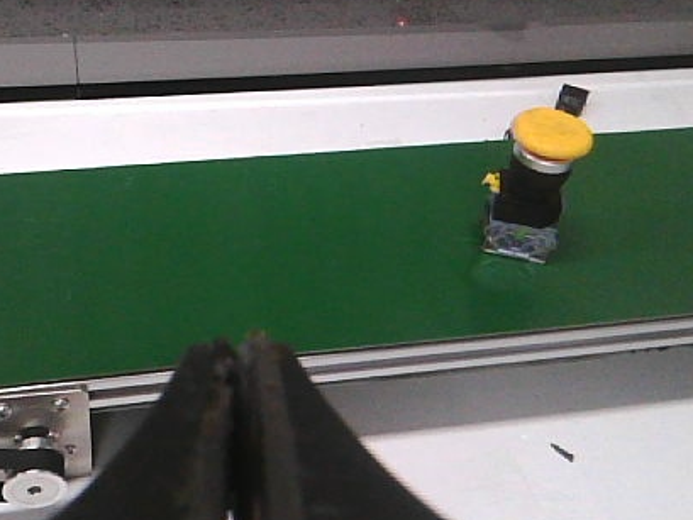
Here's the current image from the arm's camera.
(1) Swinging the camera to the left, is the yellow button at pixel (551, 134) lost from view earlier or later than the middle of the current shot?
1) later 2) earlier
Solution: 2
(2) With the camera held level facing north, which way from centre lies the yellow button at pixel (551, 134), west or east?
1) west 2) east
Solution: 2
